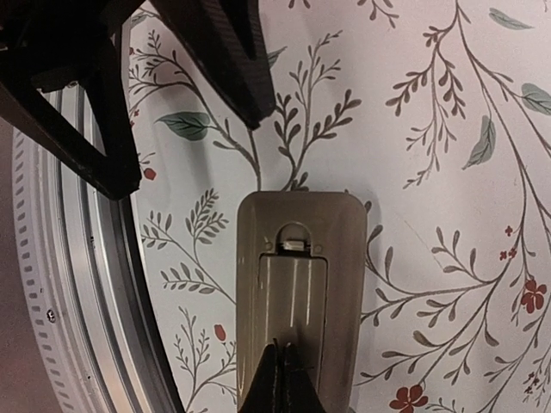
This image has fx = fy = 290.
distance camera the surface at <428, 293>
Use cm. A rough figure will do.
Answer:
11
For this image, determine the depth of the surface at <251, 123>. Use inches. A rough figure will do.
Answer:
3
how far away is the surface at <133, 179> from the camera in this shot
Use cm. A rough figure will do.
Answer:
10
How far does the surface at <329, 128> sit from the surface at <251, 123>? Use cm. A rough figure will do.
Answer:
6
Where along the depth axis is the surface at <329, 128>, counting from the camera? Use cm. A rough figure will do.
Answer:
12
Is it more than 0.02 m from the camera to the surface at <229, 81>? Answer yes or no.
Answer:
yes
